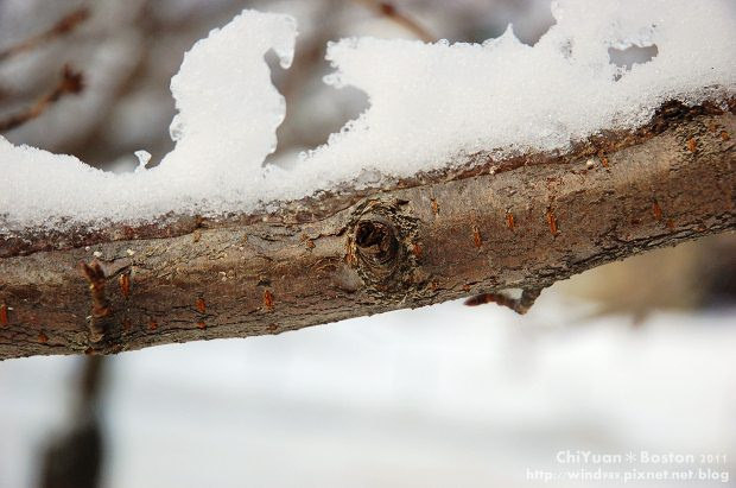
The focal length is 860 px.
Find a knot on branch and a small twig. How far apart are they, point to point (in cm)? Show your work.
Knot on branch: at (384, 246), depth ~ 20.9 cm
Small twig: at (507, 300), depth ~ 25.3 cm
Difference in the image plane ~ 4.0 cm
Depth difference = 25.3 - 20.9 = 4.4 cm
Distance = sqrt(difference in the image plane**2 + depth difference**2) = sqrt(4.0**2 + 4.4**2) = 5.9 cm
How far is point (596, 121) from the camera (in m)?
0.218
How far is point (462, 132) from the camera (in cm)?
22.2
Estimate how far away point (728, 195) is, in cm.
20.9
